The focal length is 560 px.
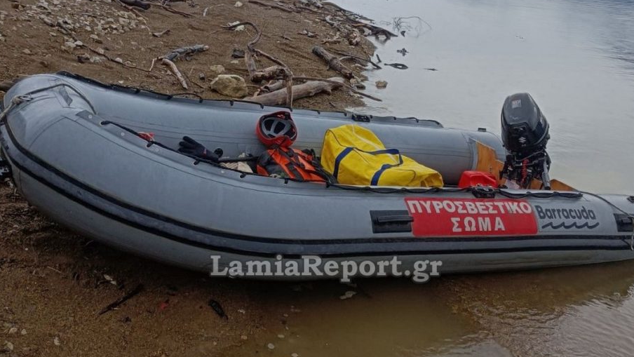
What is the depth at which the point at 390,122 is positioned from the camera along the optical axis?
15.1ft

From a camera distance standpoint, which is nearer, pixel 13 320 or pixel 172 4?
pixel 13 320

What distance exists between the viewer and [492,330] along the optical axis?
3261 millimetres

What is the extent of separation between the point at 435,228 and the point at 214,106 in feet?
5.88

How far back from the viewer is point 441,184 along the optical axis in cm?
366

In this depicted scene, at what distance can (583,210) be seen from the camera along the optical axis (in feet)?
12.8

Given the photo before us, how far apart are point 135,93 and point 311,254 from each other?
1795mm

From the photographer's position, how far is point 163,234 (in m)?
2.73

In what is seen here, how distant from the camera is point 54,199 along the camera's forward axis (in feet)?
8.97

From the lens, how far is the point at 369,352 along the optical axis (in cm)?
295

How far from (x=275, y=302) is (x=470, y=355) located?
111cm

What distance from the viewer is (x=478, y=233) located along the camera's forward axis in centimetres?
342

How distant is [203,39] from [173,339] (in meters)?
5.90

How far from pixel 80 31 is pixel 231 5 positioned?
193 inches

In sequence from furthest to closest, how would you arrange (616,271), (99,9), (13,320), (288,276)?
(99,9), (616,271), (288,276), (13,320)

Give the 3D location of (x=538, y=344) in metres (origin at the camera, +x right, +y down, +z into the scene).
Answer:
(1.28, 0.96, 3.21)

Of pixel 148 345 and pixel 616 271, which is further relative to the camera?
pixel 616 271

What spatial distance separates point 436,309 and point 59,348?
2.06 metres

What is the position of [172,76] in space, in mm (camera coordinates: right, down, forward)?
(-1573, -1113, 6160)

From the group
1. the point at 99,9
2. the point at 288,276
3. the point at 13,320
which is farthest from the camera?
the point at 99,9

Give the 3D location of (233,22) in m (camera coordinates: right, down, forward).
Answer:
(-1.37, -2.58, 9.35)

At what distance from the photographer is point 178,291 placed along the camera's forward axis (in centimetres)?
300
